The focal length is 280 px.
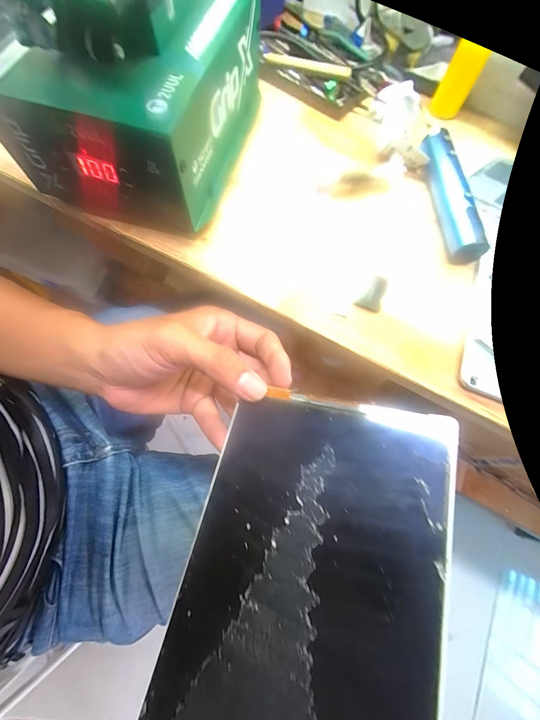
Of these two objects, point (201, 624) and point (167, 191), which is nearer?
point (201, 624)

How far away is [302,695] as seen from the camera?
10.8 cm

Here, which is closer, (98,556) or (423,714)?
(423,714)

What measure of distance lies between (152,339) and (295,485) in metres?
0.109

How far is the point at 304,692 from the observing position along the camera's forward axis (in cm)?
10.8

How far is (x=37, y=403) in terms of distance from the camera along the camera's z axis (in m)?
0.312

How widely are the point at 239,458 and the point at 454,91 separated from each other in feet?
1.445

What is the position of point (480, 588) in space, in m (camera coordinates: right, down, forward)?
(0.543, 0.592, 0.718)

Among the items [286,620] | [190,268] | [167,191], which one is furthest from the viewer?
[190,268]

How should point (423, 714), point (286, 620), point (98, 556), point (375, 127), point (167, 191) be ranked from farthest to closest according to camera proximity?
point (375, 127)
point (98, 556)
point (167, 191)
point (286, 620)
point (423, 714)

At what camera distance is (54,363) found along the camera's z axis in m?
0.191

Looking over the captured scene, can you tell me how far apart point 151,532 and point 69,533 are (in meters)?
0.082

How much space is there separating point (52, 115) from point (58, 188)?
0.238ft

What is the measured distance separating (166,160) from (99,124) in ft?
0.141

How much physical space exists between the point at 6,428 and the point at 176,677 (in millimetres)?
256

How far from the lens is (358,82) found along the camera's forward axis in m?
0.307

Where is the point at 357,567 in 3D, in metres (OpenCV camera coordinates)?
(0.037, 0.089, 0.118)

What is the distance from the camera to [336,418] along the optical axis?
0.146 metres

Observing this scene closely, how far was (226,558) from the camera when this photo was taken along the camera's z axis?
13.8cm

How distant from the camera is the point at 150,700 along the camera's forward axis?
4.90 inches

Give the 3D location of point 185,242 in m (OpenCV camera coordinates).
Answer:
(-0.079, -0.110, 0.261)

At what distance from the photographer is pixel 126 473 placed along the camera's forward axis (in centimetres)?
33.8
